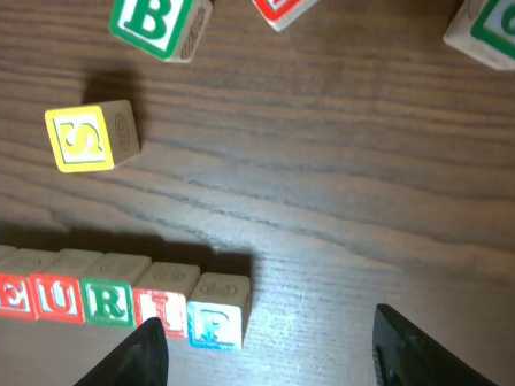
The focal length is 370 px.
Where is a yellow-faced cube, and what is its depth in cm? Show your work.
Position in the image: (92, 130)
Edge pixels: (52, 143), (136, 131)
Apparent size = √((136 - 52)² + (143 - 131)²) = 85 px
Actual size ≈ 4.0 cm
Depth = focal length · actual size / apparent size = 370 · 4.0 / 85 = 17.4 cm
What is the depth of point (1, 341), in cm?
27.0
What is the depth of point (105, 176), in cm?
21.3
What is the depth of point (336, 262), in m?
0.212
